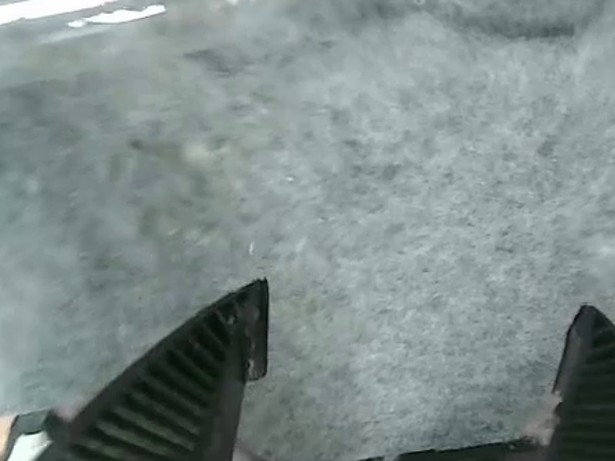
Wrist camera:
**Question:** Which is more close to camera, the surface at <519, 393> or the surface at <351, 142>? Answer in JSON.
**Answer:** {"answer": "surface at <351, 142>"}

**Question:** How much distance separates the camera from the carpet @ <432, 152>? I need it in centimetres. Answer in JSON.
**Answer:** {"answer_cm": 18.9}

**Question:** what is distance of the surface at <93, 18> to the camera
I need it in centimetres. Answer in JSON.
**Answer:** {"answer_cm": 16.9}

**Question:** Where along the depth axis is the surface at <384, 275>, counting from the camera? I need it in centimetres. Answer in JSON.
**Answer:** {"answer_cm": 21.1}

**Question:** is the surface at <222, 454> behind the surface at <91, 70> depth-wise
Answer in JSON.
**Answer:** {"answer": false}

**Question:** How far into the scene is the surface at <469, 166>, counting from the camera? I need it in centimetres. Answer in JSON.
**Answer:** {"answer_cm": 19.2}

